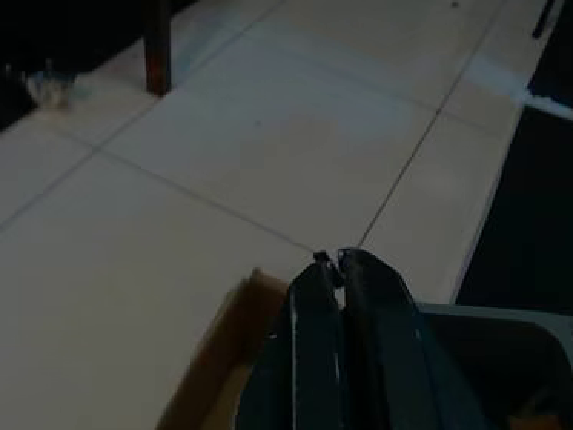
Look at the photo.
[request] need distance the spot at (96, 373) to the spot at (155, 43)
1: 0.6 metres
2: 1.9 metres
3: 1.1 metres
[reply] 1: 0.6 metres
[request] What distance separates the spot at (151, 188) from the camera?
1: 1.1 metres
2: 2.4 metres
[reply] 1: 1.1 metres
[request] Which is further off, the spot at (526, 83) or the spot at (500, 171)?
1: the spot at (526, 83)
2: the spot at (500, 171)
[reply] 1: the spot at (526, 83)
